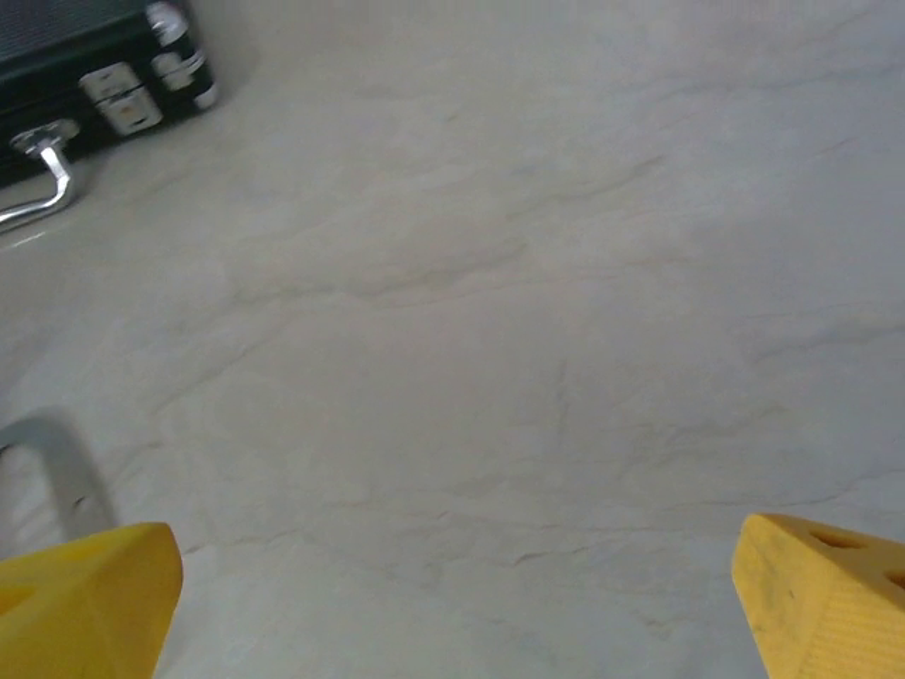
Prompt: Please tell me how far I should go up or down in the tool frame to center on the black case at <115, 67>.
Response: 7.4cm up.

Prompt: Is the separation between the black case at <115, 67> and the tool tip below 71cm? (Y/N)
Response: Y.

